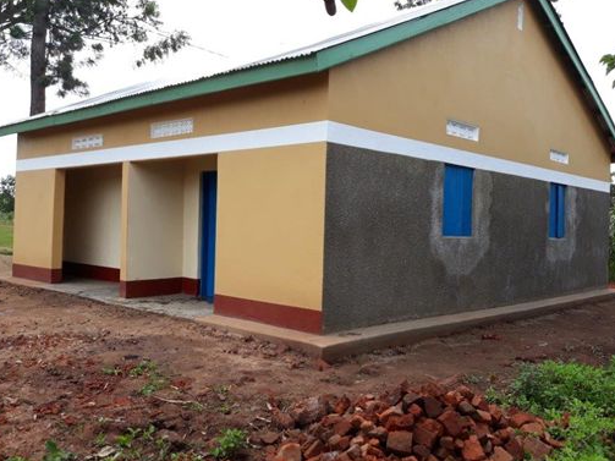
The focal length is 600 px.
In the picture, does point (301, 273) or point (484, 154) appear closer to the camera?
point (301, 273)

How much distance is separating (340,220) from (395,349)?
1771 mm

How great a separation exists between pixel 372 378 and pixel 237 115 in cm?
413

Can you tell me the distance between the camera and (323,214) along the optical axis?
23.8 feet

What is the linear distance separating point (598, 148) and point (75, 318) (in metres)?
12.4

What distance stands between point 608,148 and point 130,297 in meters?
12.1

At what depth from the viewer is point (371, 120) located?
7.91 metres

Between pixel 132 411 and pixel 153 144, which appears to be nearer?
pixel 132 411

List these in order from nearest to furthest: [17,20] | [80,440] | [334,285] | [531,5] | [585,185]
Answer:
1. [80,440]
2. [334,285]
3. [531,5]
4. [585,185]
5. [17,20]

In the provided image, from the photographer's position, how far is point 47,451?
4309mm

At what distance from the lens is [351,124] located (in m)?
7.60

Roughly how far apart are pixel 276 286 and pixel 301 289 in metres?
0.46

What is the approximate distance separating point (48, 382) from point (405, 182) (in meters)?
5.16

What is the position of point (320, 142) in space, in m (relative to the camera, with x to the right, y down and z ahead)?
(0.16, -1.07, 7.31)

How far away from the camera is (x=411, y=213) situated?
8622 millimetres

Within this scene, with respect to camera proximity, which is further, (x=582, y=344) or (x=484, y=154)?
(x=484, y=154)

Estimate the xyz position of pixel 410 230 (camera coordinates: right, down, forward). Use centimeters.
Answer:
(147, 0, 860)

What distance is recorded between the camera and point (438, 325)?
8446 mm

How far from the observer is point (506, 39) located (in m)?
10.9

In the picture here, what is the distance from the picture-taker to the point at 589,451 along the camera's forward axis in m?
4.11

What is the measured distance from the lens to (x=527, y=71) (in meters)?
11.7

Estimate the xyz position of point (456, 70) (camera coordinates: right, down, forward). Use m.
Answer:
(2.39, -2.56, 9.56)

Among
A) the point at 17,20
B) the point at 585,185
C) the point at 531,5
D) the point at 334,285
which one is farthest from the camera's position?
the point at 17,20
